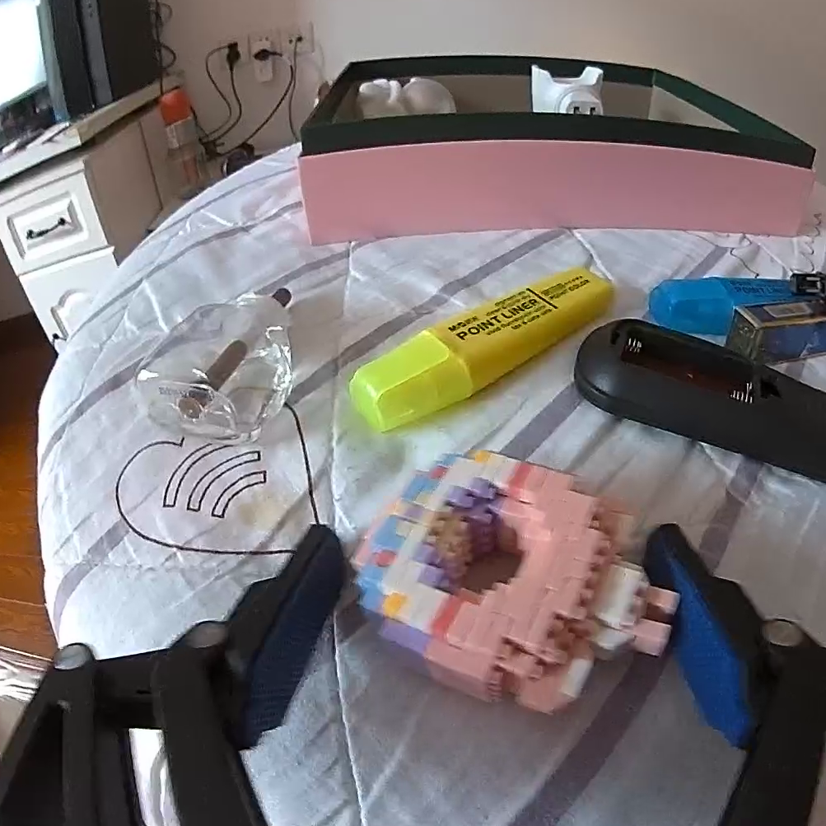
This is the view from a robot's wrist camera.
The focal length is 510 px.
Which side, left or right, should the arm veer to avoid clipping the black remote?
Left.
Would tapping the pink-sided tray at [550, 194] from the right move it closer to the middle of the image?
Yes.
Would the black remote survive a crop that discards the right half of the image?
No.
